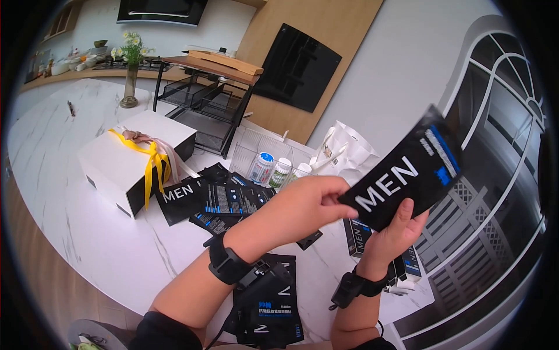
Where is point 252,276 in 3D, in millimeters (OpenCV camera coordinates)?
(-30, 113, 174)

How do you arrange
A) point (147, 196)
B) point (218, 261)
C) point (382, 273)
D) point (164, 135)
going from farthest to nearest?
point (164, 135) → point (147, 196) → point (382, 273) → point (218, 261)

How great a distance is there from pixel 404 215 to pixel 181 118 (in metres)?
0.78

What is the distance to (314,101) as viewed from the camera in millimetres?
1573

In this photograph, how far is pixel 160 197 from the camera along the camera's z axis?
34.5 centimetres

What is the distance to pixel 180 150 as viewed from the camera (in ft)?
1.30

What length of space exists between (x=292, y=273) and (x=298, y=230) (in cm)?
23.4

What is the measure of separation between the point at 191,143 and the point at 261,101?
1.02 metres

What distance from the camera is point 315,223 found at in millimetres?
176

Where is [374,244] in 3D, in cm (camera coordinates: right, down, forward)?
(12.9, 9.4, 20.3)

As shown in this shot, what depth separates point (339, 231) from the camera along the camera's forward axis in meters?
0.53

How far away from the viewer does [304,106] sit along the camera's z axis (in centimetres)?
167.5

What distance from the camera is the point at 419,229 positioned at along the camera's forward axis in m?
0.17

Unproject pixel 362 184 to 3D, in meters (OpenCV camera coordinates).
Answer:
(0.092, 0.011, 0.182)

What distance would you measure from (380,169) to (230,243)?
17.1cm

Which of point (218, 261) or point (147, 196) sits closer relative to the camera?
point (218, 261)

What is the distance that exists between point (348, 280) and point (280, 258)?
184 millimetres

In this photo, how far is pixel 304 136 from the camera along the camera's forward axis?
5.680 feet

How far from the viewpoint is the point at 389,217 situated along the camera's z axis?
18.7 centimetres

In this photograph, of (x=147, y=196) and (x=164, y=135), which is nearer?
(x=147, y=196)

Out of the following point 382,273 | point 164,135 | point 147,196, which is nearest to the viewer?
point 382,273

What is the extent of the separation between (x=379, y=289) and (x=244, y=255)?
0.747ft
